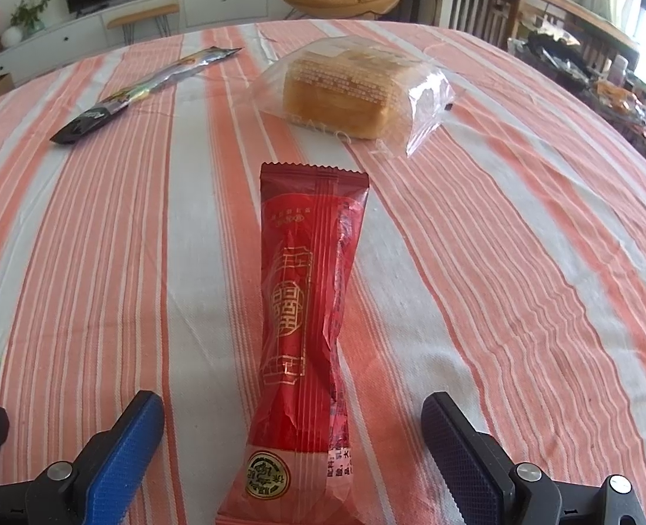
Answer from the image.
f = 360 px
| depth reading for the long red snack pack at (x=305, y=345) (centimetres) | 9.6 |
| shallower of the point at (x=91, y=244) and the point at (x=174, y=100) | point at (x=91, y=244) |
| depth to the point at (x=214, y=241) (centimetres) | 16.1 |
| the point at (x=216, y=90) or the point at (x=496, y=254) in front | point at (x=496, y=254) |
